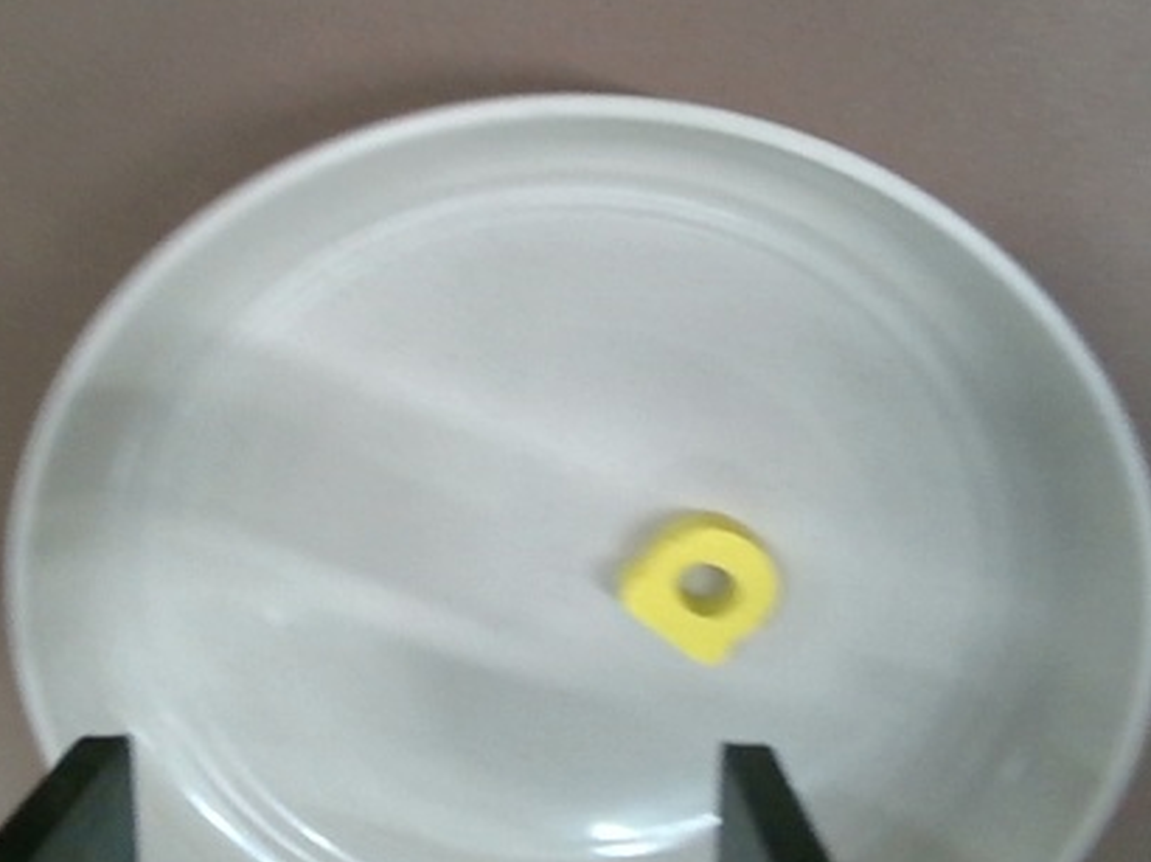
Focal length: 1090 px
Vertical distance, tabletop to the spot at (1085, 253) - 0.0cm.
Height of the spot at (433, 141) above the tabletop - 2.3cm.
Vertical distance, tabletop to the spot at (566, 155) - 1.8cm.
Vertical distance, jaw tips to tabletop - 5.2cm.
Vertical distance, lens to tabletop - 18.6cm.
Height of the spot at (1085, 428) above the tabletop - 2.3cm.
